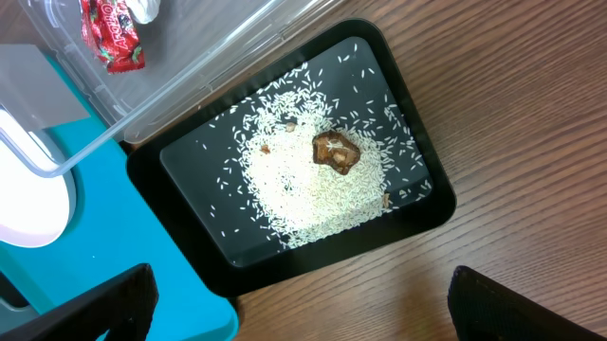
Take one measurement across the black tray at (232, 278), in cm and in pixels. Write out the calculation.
True size ~ 19.7 cm
Edges: (245, 82), (328, 263)
Size in the image = sqrt((328 - 245)**2 + (263 - 82)**2) = 199 px
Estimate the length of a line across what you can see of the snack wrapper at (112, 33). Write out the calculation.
True size ~ 4.2 cm
Edges: (86, 42), (134, 27)
Size in the image = sqrt((134 - 86)**2 + (42 - 27)**2) = 50 px
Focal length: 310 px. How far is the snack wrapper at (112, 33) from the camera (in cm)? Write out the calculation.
Depth = focal length * true size / size in the image = 310 * 4.2 / 50 = 26.0 cm
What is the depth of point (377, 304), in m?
0.355
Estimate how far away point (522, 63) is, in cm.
24.7
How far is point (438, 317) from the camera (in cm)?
34.6
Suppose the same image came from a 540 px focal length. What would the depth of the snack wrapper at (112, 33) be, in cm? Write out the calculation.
Depth = focal length * true size / size in the image = 540 * 4.2 / 50 = 45.4 cm
